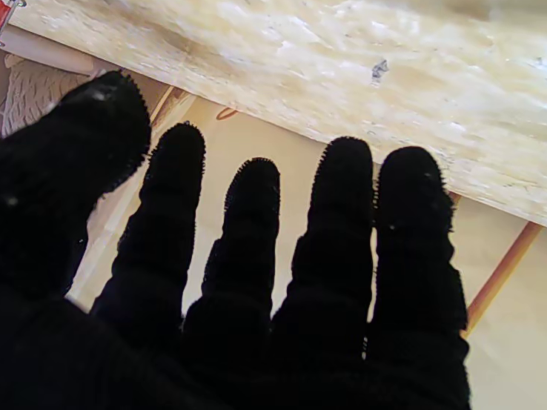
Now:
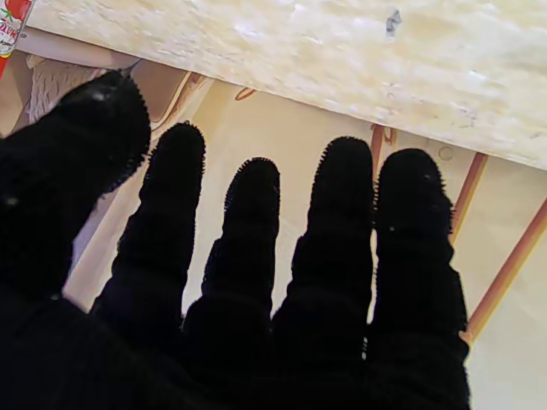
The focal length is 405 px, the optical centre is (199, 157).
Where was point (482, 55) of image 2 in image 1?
[464, 110]
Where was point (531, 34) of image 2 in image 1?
[514, 98]
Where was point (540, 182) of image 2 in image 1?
[509, 226]
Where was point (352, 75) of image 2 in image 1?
[334, 111]
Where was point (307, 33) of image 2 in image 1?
[293, 68]
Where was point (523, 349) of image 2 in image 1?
[483, 390]
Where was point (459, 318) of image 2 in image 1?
on the gripper
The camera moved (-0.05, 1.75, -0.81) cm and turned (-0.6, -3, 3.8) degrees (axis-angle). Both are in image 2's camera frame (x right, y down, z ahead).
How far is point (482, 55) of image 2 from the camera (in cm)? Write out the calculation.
Same point in image 1: (464, 110)
Lens distortion: small
With the camera's turn undone = (464, 110) rotated by (0.6, 3, -3.8) degrees = (492, 85)
Parallax in y = 85 - 55 = 30 px
Pixels from centre = 85 - 157 = -72 px
Depth = (focal length × move down - pixels from centre × move ahead) / parallax = (405 × 1.75 - (-72) × (-0.81)) / 30 = (708.75 - 58.32) / 30 = 650.43 / 30 = 21.7 cm
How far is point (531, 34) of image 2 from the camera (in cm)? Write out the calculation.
Same point in image 1: (514, 98)
Lens distortion: small
With the camera's turn undone = (514, 98) rotated by (0.6, 3, -3.8) degrees = (545, 69)
Parallax in y = 69 - 34 = 35 px
Pixels from centre = 69 - 157 = -88 px
Depth = (focal length × move down - pixels from centre × move ahead) / parallax = (405 × 1.75 - (-88) × (-0.81)) / 35 = (708.75 - 71.28) / 35 = 637.47 / 35 = 18.2 cm
